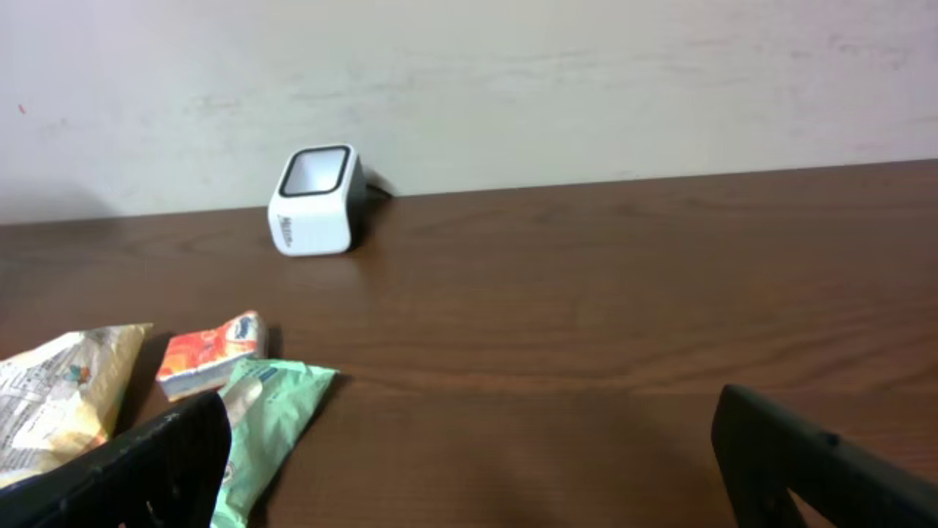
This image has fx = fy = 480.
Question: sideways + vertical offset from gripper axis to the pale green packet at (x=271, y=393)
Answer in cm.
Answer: It's 12.4 cm to the left and 13.1 cm down in the gripper's frame.

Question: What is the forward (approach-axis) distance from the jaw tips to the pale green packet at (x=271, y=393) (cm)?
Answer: 16.8 cm forward.

